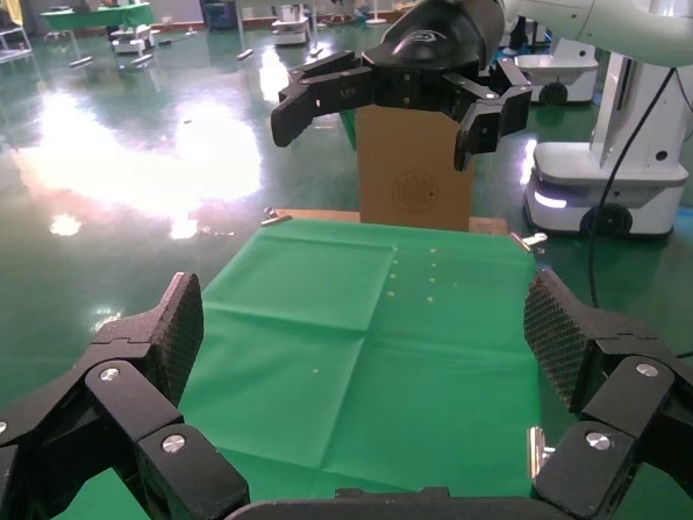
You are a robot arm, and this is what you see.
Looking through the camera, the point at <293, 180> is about 302.5 cm away.
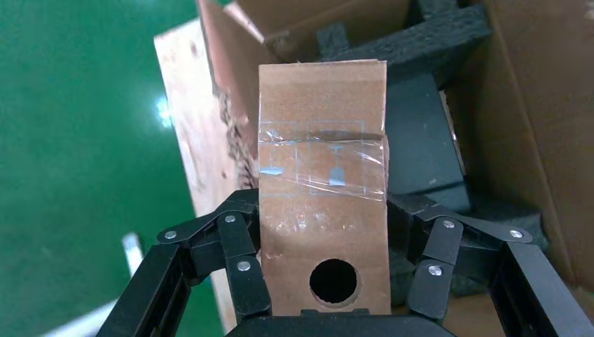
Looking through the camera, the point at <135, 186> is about 52.8 cm away.
